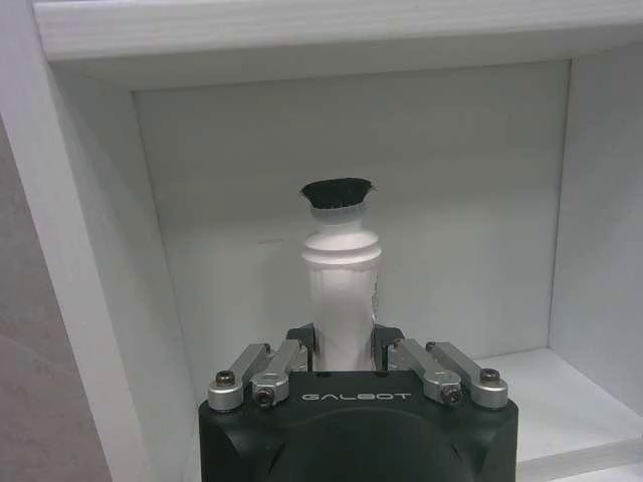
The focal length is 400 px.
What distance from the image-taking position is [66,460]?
27.3 centimetres

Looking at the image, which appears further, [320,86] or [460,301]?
[460,301]

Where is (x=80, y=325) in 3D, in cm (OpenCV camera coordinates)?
(-9.3, 3.1, 15.1)

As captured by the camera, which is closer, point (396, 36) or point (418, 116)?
point (396, 36)

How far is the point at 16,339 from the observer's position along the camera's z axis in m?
0.243

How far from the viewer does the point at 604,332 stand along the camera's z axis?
0.788 feet

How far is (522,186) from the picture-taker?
251 millimetres

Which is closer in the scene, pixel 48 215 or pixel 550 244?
pixel 48 215

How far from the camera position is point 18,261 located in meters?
0.232

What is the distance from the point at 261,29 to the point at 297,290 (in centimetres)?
15.7

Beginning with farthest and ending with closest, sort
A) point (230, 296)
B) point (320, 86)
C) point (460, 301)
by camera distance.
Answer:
point (460, 301) → point (230, 296) → point (320, 86)

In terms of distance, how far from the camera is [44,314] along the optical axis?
0.791 feet

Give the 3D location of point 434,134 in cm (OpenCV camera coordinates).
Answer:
(6.6, -6.7, 23.4)

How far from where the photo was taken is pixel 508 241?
25.9cm

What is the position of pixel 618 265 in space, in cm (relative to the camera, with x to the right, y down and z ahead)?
(17.0, 1.1, 22.4)

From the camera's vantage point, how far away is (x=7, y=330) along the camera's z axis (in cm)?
24.1

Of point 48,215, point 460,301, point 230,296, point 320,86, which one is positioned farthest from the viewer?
point 460,301

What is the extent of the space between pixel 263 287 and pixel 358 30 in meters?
0.155

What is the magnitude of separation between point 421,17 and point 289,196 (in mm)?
120

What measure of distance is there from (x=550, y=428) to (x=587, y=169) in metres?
0.154

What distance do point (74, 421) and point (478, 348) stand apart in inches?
11.16

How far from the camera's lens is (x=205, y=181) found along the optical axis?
0.222 metres

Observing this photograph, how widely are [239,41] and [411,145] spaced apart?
5.09 inches
